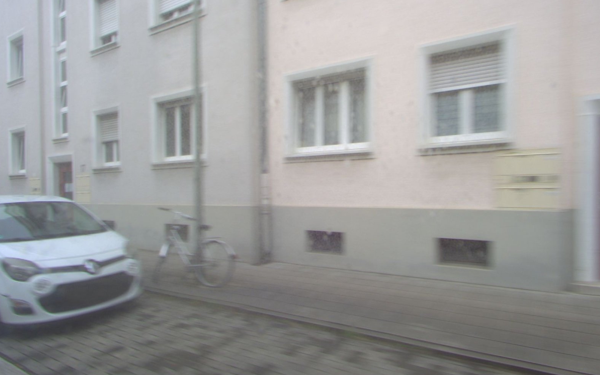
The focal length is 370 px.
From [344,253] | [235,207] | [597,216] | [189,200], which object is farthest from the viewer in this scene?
[189,200]

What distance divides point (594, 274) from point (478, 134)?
2.35m

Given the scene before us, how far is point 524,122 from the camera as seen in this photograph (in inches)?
199

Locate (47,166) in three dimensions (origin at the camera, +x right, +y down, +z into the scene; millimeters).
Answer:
(-8113, -640, 12401)

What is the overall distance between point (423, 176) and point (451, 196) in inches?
20.5

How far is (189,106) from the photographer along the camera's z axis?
359 inches

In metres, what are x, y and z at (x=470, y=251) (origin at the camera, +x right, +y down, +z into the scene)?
(2.60, 0.94, 5.54)

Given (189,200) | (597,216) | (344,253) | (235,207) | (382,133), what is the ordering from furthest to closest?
(189,200)
(235,207)
(344,253)
(382,133)
(597,216)

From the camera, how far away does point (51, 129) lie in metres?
12.3

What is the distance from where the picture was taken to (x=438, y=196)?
5720 mm

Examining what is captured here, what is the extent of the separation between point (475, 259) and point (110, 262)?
504cm

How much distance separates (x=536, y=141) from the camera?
16.3 ft

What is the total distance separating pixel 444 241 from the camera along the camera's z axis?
5.77 metres

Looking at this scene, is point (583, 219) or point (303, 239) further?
point (303, 239)

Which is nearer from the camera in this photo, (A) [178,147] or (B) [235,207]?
(B) [235,207]

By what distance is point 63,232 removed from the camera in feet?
16.8

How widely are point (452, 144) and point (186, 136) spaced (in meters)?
6.18

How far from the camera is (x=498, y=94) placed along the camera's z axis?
5453 millimetres

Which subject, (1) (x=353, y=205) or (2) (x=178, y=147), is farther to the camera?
(2) (x=178, y=147)

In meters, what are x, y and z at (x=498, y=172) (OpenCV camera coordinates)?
(2.84, -0.21, 5.21)

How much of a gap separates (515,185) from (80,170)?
11056mm

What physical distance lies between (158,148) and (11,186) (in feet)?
27.1

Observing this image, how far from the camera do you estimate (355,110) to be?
7.08 meters
